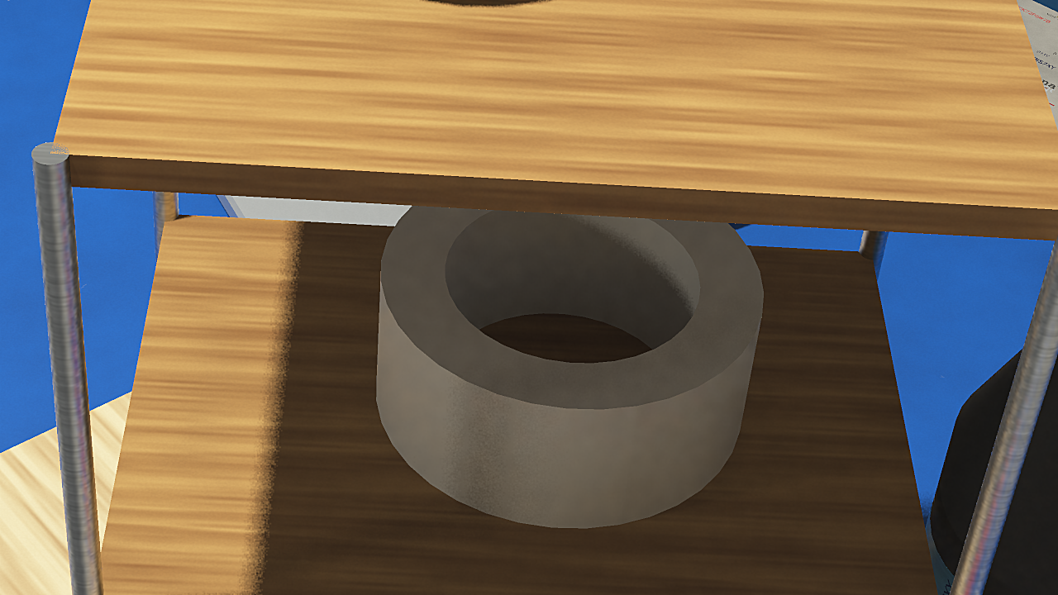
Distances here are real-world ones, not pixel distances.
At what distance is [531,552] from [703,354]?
7.5cm

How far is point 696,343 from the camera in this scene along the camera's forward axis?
2.067 ft

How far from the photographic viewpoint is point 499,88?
53.0 centimetres

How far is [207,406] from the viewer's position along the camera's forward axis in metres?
0.664

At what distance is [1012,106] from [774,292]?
0.194 meters

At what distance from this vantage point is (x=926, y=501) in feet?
2.930

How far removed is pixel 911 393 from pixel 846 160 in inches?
17.30

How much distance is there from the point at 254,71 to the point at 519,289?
18.9cm

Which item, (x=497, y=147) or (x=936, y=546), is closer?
(x=497, y=147)

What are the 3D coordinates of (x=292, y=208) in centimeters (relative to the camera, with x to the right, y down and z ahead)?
(-10.7, -4.0, 98.6)

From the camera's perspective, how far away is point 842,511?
2.134 feet

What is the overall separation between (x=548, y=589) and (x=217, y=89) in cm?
18.2

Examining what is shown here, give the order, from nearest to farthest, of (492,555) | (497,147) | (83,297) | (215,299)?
(497,147), (492,555), (215,299), (83,297)

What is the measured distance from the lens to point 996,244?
3.363 ft

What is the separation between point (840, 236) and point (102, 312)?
1.114ft

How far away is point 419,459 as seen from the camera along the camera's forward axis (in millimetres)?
645

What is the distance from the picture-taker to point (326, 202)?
99.1cm

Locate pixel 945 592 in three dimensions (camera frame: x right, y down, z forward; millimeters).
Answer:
(126, 89, 663)

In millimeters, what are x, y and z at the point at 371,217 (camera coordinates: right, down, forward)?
(-71, -36, 985)

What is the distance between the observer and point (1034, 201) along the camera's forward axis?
0.511 m

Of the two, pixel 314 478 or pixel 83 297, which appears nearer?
pixel 314 478

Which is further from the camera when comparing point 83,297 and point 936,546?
point 83,297

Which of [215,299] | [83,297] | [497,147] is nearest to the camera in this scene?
[497,147]
